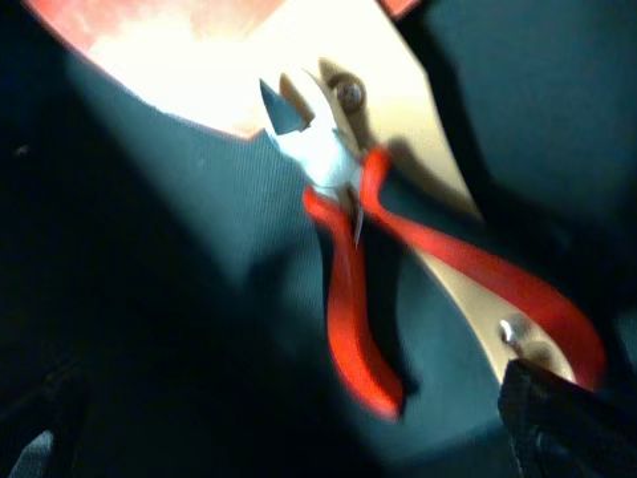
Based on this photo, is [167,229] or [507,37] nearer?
[507,37]

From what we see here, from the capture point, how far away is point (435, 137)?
0.337ft

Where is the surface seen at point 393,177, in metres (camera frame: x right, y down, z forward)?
(0.017, -0.014, 0.097)

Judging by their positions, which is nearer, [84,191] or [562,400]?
[562,400]

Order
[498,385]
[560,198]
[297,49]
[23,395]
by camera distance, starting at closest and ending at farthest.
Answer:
[23,395] < [297,49] < [560,198] < [498,385]

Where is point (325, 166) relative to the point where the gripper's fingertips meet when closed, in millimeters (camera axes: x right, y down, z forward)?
(8, -51, 3)

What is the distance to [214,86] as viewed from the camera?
104mm

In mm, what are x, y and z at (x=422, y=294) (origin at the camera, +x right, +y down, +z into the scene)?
(31, 17, 134)

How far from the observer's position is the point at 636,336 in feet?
0.430

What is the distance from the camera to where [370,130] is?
103 millimetres

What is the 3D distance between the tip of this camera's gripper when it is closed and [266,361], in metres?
0.056

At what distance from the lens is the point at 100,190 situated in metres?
0.134

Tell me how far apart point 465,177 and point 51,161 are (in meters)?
0.126

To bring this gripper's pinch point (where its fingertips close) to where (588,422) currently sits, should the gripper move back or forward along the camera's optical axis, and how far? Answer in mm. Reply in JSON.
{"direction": "back", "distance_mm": 24}

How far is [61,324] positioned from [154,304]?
3.0cm

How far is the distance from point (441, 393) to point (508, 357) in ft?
0.115

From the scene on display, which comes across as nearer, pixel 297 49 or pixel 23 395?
pixel 23 395

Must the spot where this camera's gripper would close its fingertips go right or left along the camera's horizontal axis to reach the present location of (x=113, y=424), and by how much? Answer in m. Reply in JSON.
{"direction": "left", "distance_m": 0.052}

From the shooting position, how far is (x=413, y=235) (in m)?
0.097

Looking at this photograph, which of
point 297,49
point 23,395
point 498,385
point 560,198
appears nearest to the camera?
point 23,395

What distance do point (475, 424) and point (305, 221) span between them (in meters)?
0.089

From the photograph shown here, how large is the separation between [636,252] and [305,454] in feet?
0.411

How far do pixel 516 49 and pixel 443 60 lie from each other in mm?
18

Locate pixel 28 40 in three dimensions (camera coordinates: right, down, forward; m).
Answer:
(-0.084, -0.057, 0.118)

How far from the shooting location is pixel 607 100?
4.38 inches

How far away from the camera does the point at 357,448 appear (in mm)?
157

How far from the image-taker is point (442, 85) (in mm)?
114
